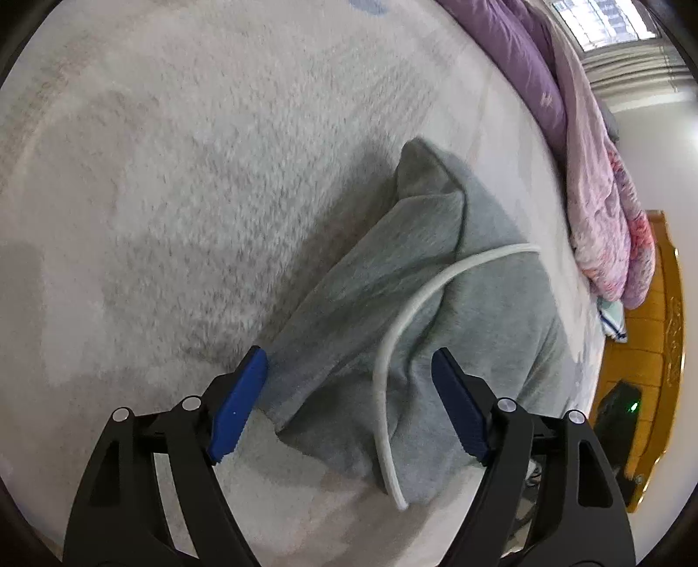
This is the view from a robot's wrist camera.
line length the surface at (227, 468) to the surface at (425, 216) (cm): 17.1
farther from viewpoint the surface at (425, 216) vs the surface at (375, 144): surface at (375, 144)
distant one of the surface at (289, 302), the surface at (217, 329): surface at (289, 302)
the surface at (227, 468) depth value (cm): 10.8
